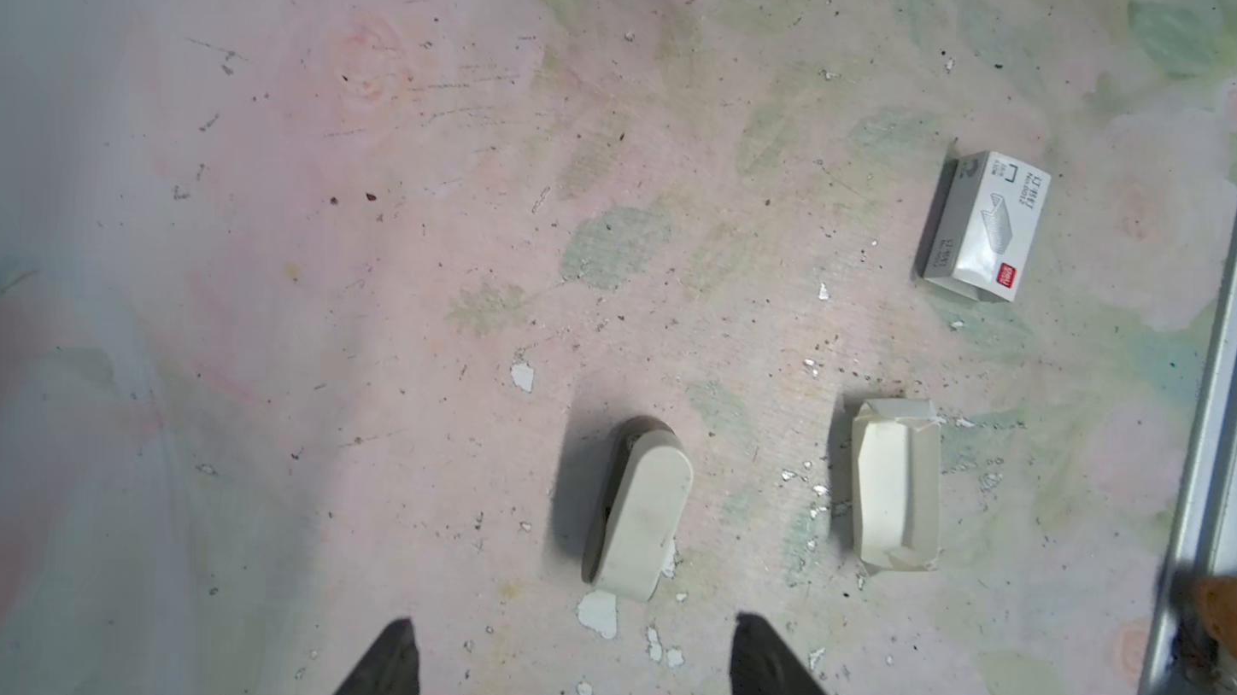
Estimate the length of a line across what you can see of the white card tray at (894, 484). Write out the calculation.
Physical size ≈ 6.9 cm
Edges: (893, 571), (895, 398)
Size in pixels = √((895 − 893)² + (571 − 398)²) = 173 px
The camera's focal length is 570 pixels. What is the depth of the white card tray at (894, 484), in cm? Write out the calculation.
Depth = focal length × physical size / size in pixels = 570 × 6.9 / 173 = 22.7 cm
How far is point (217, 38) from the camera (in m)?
0.24
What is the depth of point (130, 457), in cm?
23.8
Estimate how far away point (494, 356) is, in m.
0.25
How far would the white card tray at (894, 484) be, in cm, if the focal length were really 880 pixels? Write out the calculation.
Depth = focal length × physical size / size in pixels = 880 × 6.9 / 173 = 35.1 cm
